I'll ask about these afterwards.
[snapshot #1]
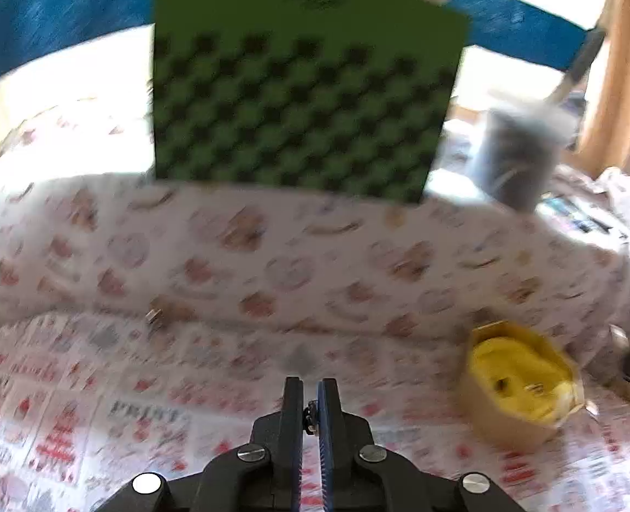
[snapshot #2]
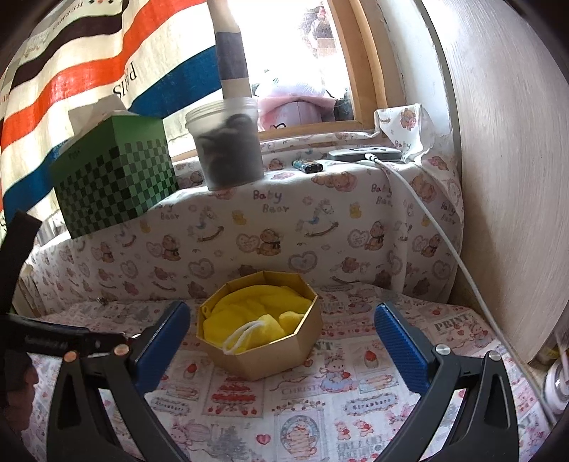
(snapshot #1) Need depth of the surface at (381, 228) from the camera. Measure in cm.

24.3

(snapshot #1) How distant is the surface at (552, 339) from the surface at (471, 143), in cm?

25.1

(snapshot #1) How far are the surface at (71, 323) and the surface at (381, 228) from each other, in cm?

29.0

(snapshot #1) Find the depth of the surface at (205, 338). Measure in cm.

26.7

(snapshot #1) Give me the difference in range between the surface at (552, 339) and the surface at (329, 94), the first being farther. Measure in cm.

16.1

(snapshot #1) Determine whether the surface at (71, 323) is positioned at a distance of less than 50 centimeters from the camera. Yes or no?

Yes.

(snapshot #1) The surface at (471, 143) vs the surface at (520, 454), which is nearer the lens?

surface at (520, 454)

